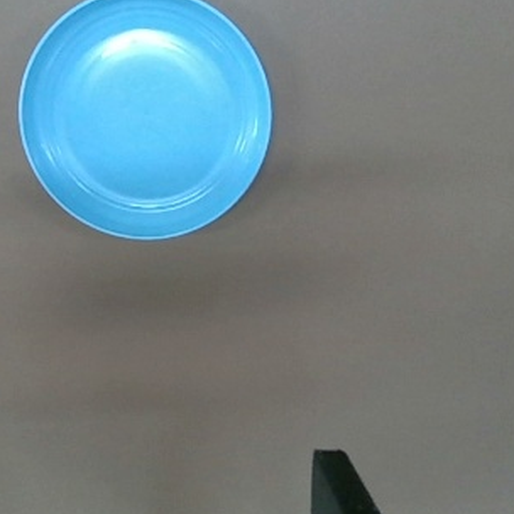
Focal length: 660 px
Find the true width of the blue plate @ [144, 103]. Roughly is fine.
roughly 0.20 metres
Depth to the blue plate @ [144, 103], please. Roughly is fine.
It's about 0.53 metres away.
